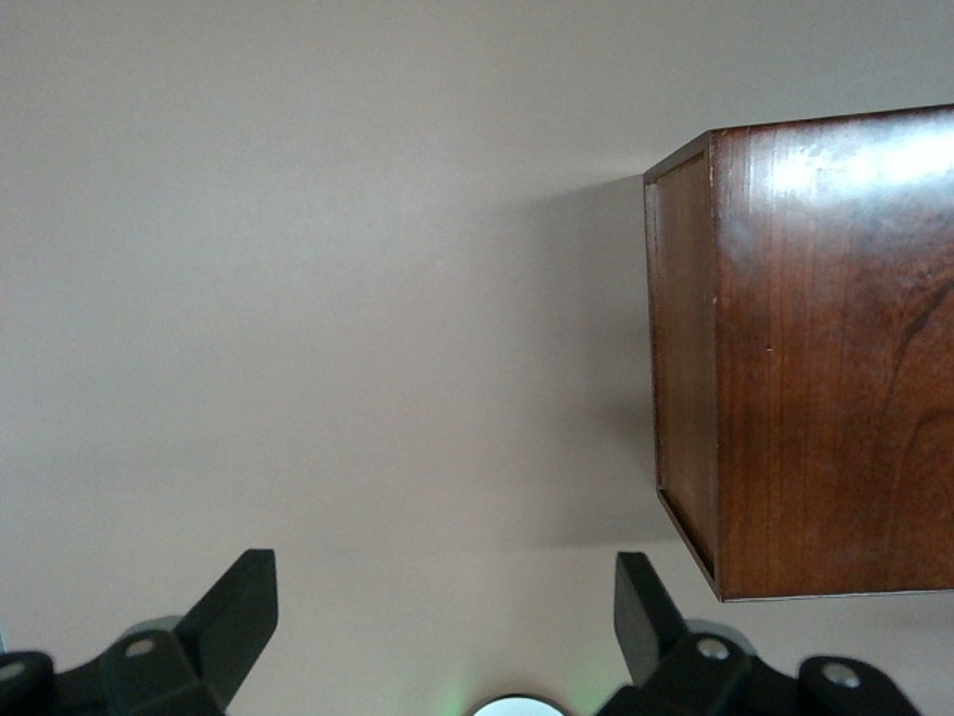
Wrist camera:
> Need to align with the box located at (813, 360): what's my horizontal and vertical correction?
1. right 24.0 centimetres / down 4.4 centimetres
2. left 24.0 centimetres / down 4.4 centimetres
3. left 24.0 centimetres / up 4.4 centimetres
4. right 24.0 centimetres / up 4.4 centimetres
4. right 24.0 centimetres / up 4.4 centimetres
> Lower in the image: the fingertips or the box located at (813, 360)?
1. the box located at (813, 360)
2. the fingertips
2. the fingertips
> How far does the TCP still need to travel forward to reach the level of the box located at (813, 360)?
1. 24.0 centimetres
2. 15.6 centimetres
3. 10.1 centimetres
1. 24.0 centimetres
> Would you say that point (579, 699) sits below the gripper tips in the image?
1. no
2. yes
2. yes
